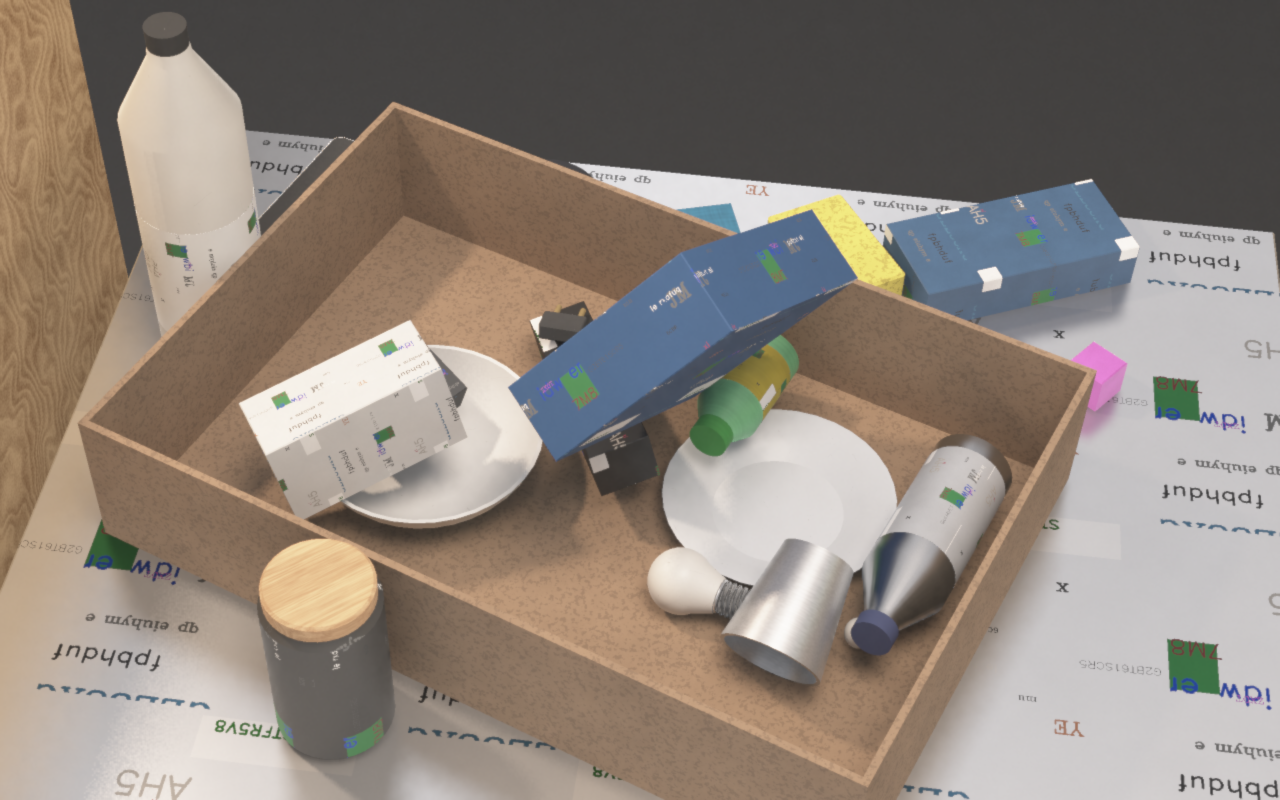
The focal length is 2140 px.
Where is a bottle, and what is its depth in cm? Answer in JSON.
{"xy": [186, 169], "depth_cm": 151.4}
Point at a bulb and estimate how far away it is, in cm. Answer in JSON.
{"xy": [692, 585], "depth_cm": 149.3}
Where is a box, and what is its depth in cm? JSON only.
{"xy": [681, 331], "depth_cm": 135.2}
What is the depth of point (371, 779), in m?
1.430
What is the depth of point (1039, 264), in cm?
172.3
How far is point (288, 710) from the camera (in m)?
1.405
